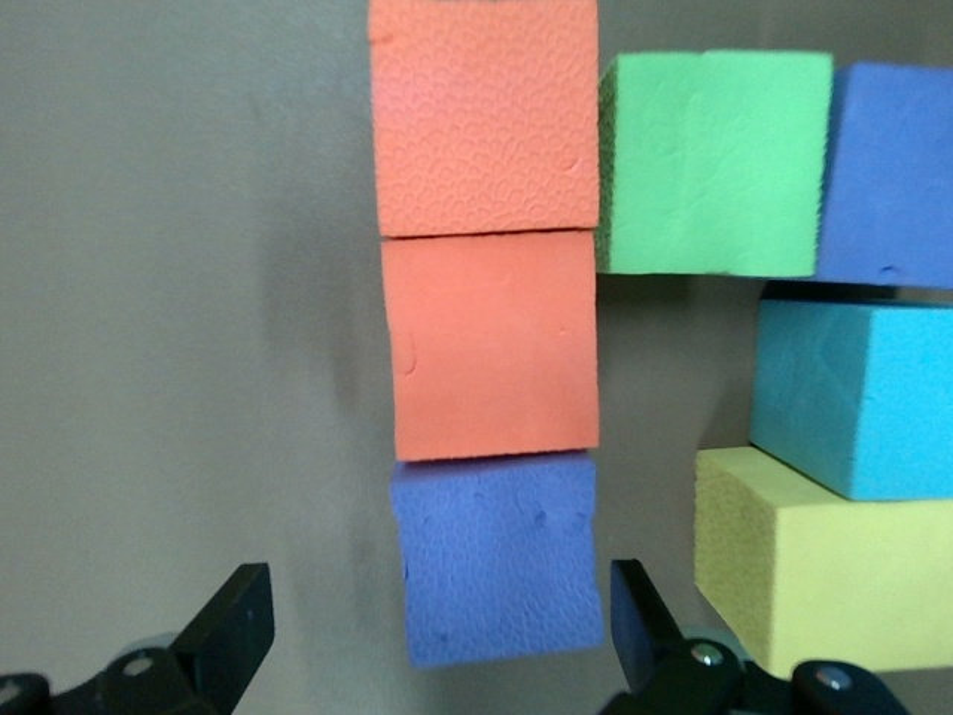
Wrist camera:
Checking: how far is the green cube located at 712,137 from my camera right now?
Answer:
about 15.5 centimeters
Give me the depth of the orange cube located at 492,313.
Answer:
about 15.8 centimeters
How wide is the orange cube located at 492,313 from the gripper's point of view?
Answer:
about 5.6 centimeters
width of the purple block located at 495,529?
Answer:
about 5.5 centimeters
